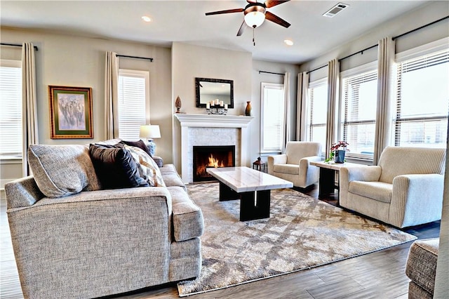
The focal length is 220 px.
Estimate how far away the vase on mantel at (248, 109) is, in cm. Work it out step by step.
Edges: (248, 100), (247, 116)
Physical span ≈ 36.3 cm
Apparent span = √((248 − 247)² + (116 − 100)²) = 16 px
Distance = focal length × physical span ÷ apparent span = 220 × 36.3 ÷ 16 = 499.1 cm
